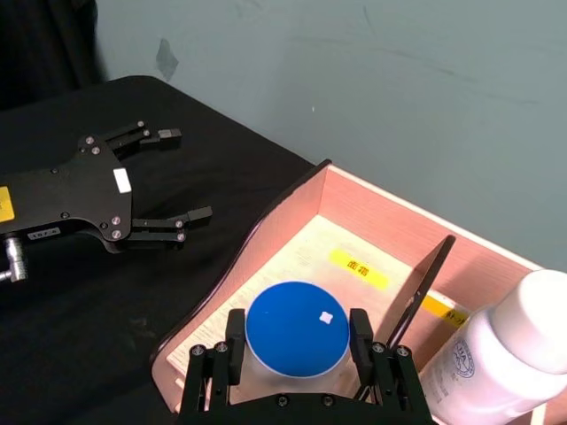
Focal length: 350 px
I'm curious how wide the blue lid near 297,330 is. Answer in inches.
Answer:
About 1.8 in
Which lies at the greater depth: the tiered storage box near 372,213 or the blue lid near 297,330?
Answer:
The tiered storage box
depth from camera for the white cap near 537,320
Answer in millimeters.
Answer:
About 131 mm
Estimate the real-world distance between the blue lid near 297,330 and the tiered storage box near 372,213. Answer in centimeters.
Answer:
About 14.6 cm
